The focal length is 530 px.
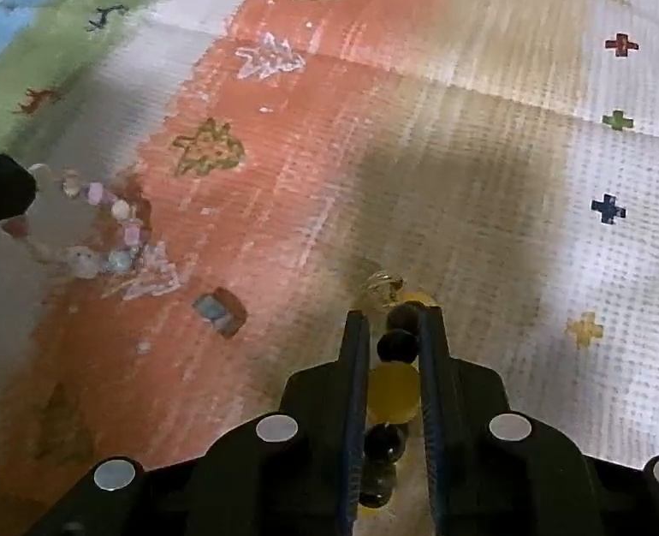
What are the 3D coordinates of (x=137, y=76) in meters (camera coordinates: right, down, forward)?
(-0.117, -0.109, 0.284)

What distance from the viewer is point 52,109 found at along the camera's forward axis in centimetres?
28.4

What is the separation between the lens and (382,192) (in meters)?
0.23

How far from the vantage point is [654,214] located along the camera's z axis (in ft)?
0.67

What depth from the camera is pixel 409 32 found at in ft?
0.89

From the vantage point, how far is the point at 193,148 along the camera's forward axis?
0.25 metres

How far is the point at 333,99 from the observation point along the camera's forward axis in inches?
10.10

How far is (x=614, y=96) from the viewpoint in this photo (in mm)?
235

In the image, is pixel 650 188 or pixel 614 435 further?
pixel 650 188

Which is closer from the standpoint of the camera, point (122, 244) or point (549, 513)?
point (549, 513)

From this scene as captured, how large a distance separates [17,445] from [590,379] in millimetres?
243

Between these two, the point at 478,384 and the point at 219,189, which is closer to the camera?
the point at 478,384

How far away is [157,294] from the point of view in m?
0.22

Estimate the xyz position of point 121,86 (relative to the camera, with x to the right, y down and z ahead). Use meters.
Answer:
(-0.127, -0.103, 0.283)

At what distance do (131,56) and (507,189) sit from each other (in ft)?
0.78

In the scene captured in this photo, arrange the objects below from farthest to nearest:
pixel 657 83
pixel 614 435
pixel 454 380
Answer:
1. pixel 657 83
2. pixel 614 435
3. pixel 454 380

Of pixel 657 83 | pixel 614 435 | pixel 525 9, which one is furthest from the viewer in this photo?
pixel 525 9

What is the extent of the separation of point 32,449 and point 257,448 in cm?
17.8

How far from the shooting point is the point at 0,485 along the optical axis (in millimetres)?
191

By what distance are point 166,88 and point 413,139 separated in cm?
14.4

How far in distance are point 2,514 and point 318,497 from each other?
0.662 ft

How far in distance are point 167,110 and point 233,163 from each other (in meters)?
0.06

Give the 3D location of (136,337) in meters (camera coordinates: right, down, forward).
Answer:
(-0.083, 0.031, 0.214)
